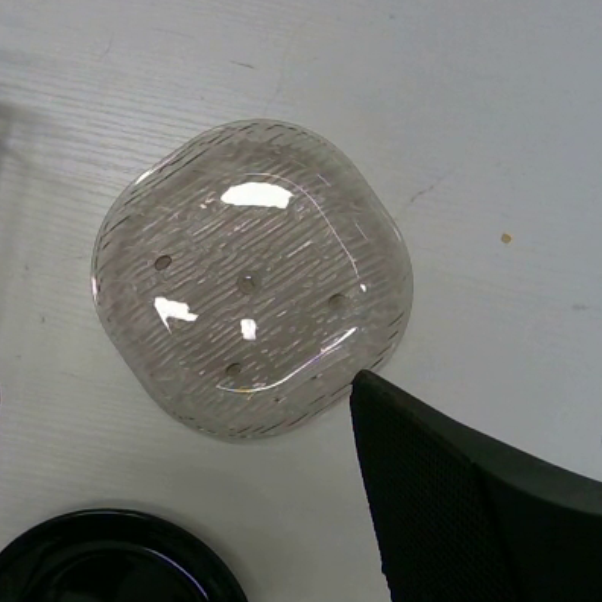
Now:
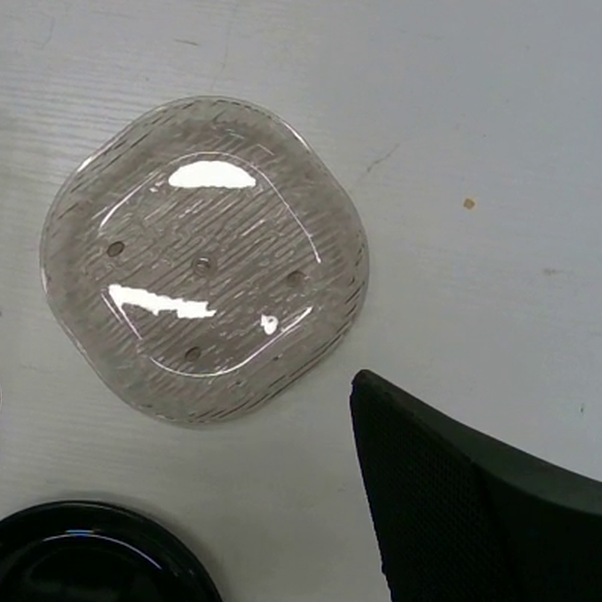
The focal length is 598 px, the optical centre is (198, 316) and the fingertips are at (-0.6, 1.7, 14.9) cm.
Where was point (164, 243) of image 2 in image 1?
[211, 260]
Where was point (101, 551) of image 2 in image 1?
[132, 559]
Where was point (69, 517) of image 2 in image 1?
[102, 525]
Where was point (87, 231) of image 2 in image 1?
[135, 244]
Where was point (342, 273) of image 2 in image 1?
[383, 298]
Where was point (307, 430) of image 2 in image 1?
[344, 450]
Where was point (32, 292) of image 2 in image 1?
[76, 300]
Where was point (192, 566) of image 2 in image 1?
[223, 577]
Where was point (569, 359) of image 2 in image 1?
[592, 392]
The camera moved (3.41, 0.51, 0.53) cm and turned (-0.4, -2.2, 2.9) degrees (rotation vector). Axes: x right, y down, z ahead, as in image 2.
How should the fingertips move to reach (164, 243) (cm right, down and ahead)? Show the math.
Match in image 1: (211, 260)
Lens distortion: small
Without the rotation = (211, 260) rotated by (0.4, 2.2, -2.9) degrees = (231, 255)
Parallax in x = 231 - 164 = 67 px
Pixels from centre = 231 - 198 = 33 px
Depth = (focal length * move right - pixels from centre * move ahead) / parallax = (598 * 3.41 - 33 * 0.53) / 67 = (2039.18 - 17.49) / 67 = 2021.69 / 67 = 30.2 cm
Right of the camera = (x - centre x) * depth / focal length = (164 - 198) * 30.2 / 598 = -1.7 cm
Down from the camera = (y - centre y) * depth / focal length = (243 - 316) * 30.2 / 598 = -3.7 cm
From the fingertips = (right, down, depth) - fingertips = (-1.7, -3.7, 30.2) - (-0.6, 1.7, 14.9) = (-1.1, -5.4, 15.3) cm
Is that point where the fingertips would close? no
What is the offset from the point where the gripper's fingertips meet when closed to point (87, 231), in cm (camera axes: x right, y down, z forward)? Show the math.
Match in image 1: (135, 244)
Lens distortion: small
Without the rotation = (135, 244) rotated by (0.4, 2.2, -2.9) degrees = (154, 243)
Parallax in x = 154 - 87 = 67 px
Pixels from centre = 154 - 198 = -44 px
Depth = (focal length * move right - pixels from centre * move ahead) / parallax = (598 * 3.41 - (-44) * 0.53) / 67 = (2039.18 - (-23.32)) / 67 = 2062.5 / 67 = 30.8 cm
Right of the camera = (x - centre x) * depth / focal length = (87 - 198) * 30.8 / 598 = -5.7 cm
Down from the camera = (y - centre y) * depth / focal length = (231 - 316) * 30.8 / 598 = -4.4 cm
From the fingertips = (right, down, depth) - fingertips = (-5.7, -4.4, 30.8) - (-0.6, 1.7, 14.9) = (-5.1, -6.1, 15.9) cm
Is that point where the fingertips would close? no
